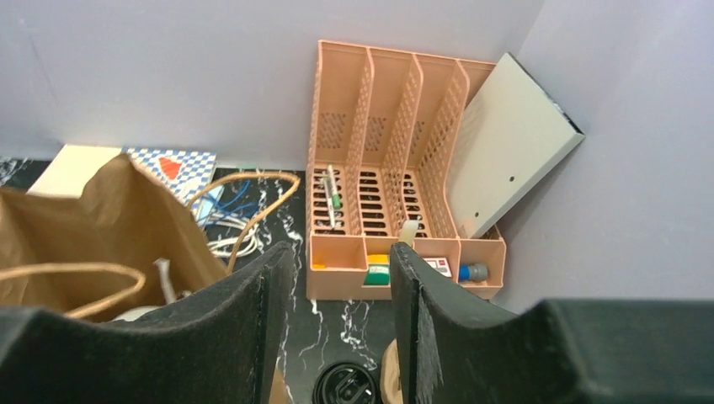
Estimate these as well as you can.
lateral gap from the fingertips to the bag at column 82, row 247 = 23 cm left.
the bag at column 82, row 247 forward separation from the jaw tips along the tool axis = 9 cm.
